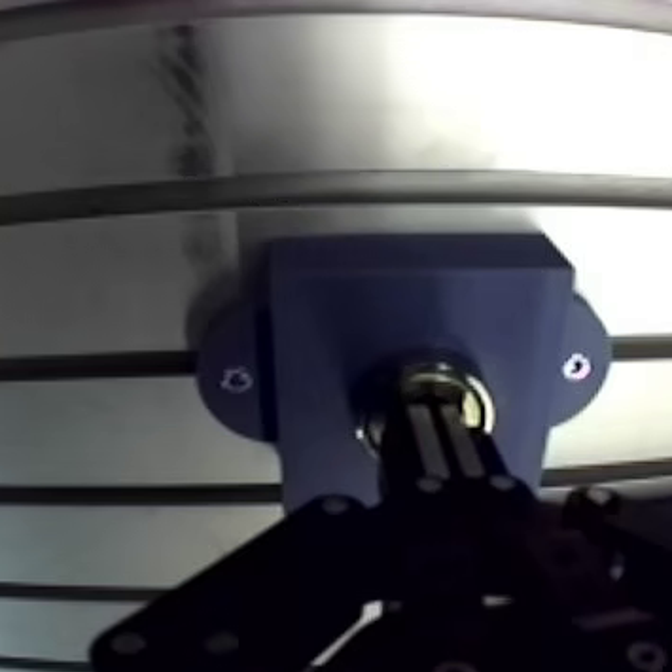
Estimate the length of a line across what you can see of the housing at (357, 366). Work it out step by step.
Actual size ≈ 11.8 cm
Edges: (198, 382), (610, 341)
Size in pixels = sqrt((610 - 198)^2 + (382 - 341)^2) = 414 px
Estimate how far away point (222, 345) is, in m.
0.195
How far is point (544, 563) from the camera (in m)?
0.104
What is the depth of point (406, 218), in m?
0.186
